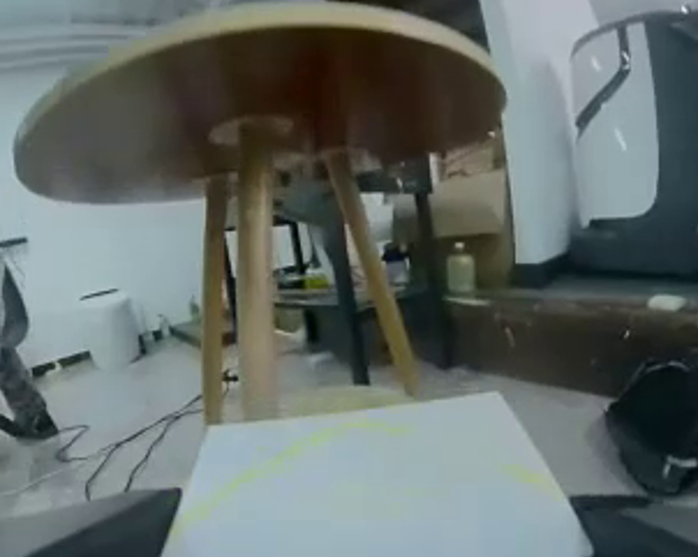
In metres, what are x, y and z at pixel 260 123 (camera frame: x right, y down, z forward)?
(-0.084, -0.148, 0.320)

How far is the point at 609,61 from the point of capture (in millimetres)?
1056

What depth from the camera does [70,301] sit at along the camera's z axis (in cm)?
242.2

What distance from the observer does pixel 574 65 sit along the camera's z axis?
1242 millimetres

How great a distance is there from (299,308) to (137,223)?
2251 mm

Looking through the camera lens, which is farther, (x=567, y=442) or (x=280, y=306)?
(x=280, y=306)

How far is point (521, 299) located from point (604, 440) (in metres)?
0.56

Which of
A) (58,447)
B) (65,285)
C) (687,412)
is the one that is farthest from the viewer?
(65,285)

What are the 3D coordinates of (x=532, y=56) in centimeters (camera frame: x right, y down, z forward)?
(74.4, -95.1, 124.8)

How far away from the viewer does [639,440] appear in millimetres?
515

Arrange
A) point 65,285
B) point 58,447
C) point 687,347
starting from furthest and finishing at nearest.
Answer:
point 65,285 → point 58,447 → point 687,347

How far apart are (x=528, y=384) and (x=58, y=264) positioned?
325.1cm

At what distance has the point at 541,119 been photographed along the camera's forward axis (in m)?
1.28

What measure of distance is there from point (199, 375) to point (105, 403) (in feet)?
1.72

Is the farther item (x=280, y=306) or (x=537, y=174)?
(x=280, y=306)

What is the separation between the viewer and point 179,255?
9.965 feet

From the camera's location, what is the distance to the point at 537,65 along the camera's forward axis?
1280 mm

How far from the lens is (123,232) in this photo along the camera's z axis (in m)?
2.72

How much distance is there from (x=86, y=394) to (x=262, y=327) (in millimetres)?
2102

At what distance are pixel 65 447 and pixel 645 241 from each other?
7.847ft

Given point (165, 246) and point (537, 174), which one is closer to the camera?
point (537, 174)

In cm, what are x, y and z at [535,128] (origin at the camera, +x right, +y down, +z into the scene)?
(71.1, -60.4, 122.4)

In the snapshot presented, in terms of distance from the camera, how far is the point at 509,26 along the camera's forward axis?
3.676 feet
